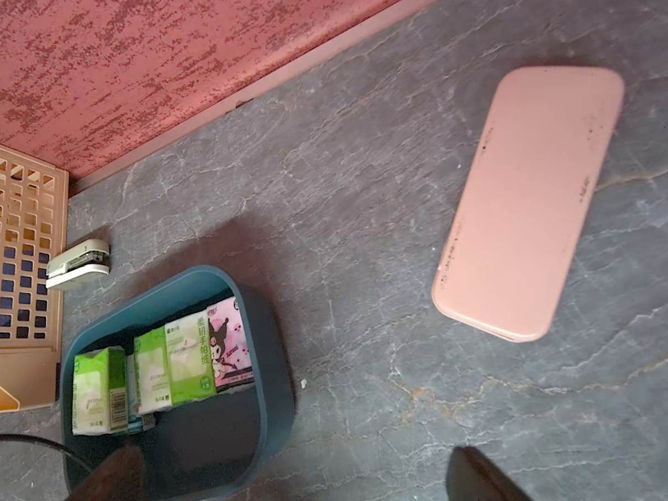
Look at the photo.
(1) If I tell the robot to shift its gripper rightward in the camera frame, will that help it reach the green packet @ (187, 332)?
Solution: No.
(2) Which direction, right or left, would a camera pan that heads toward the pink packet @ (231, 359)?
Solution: Left.
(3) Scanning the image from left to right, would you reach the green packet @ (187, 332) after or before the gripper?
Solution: Before.
